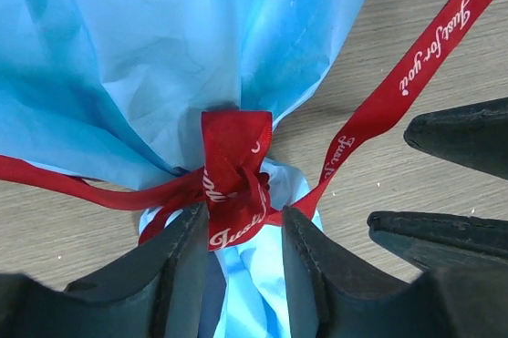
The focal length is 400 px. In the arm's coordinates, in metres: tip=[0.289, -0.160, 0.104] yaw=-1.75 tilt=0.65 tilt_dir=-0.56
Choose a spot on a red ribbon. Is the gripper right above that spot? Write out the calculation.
Red ribbon: pixel (229, 183)
Spot straight below the gripper: (240, 210)
Error right in the picture ~ -0.004 m
Error up in the picture ~ 0.011 m
Picture right, in the arm's axes = (cos(yaw), sin(yaw)) = (cos(-1.75), sin(-1.75)) = (-0.178, -0.984)
Picture up, in the arm's axes = (-sin(yaw), cos(yaw)) = (0.984, -0.178)
Move = error right * picture right + error up * picture up = -0.004 * (-0.178, -0.984) + 0.011 * (0.984, -0.178) = (0.012, 0.002) m
New position = tip + move = (0.289, -0.160) + (0.012, 0.002) = (0.301, -0.158) m
Distance to move = sqrt(0.012**2 + 0.002**2) = 0.012 m
Lined up (within 0.02 m)? 0.012 < 0.02, so yes
